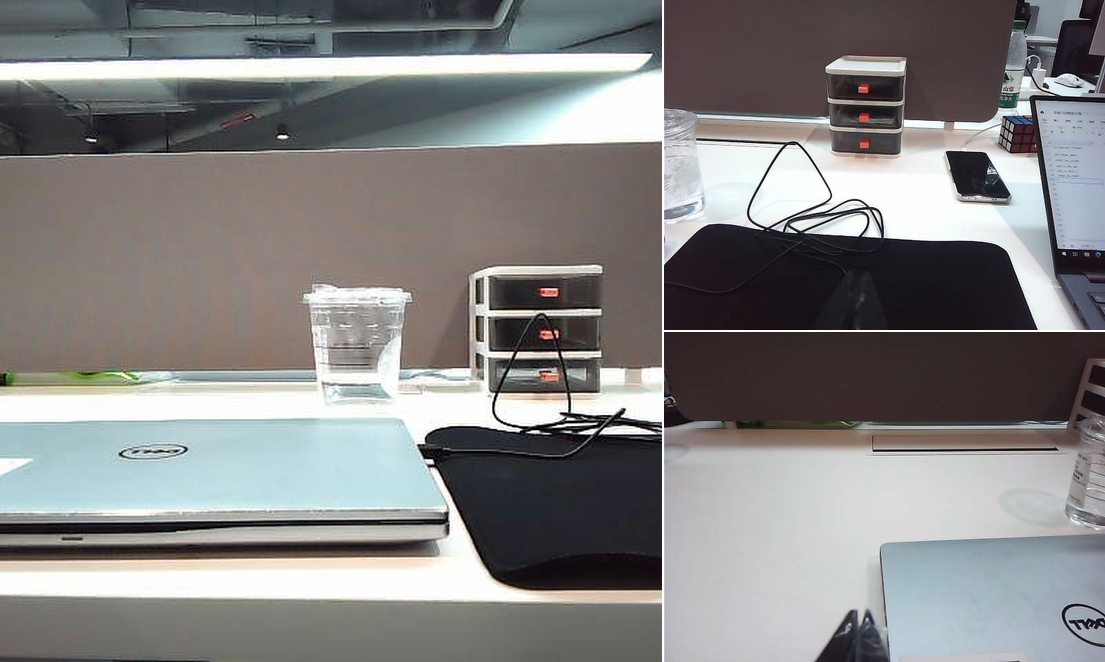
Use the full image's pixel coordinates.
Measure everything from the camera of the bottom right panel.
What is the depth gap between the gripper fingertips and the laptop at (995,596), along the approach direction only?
approximately 5.2 in
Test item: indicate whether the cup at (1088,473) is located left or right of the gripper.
right
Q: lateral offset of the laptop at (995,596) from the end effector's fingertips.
right: 3.9 in
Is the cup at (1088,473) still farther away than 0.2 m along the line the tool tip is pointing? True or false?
true
